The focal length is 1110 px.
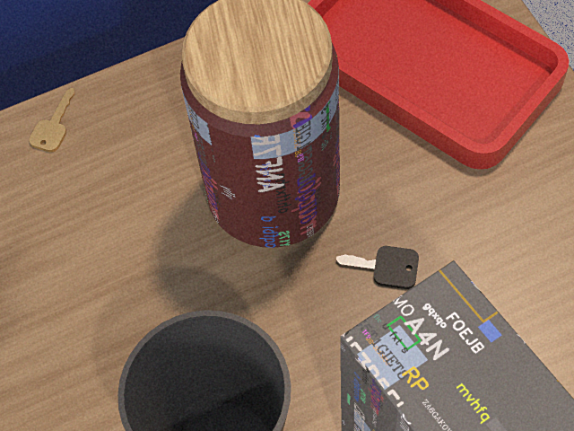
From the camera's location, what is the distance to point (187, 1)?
976 mm

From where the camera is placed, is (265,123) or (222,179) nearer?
(265,123)

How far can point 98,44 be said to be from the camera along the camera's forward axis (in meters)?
0.971

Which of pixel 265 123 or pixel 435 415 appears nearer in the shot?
pixel 435 415

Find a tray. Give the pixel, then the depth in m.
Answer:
(444,66), 0.736 m

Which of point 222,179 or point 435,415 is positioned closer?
point 435,415

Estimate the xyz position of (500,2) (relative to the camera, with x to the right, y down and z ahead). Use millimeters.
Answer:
(146, -146, 762)

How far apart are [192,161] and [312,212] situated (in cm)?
10.3

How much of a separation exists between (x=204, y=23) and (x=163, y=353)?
0.563 feet

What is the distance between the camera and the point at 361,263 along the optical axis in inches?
26.42

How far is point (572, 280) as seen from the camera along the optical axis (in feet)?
2.174

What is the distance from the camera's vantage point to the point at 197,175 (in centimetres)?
70.9

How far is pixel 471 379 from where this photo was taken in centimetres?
46.7

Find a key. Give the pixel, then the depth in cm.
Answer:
[52, 127], 72.8 cm

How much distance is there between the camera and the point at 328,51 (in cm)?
56.3

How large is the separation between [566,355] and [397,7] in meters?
0.267

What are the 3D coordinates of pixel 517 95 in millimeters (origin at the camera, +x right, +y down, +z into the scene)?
(149, -78, 722)

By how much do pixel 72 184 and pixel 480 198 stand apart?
0.260 metres

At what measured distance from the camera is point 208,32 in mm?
572
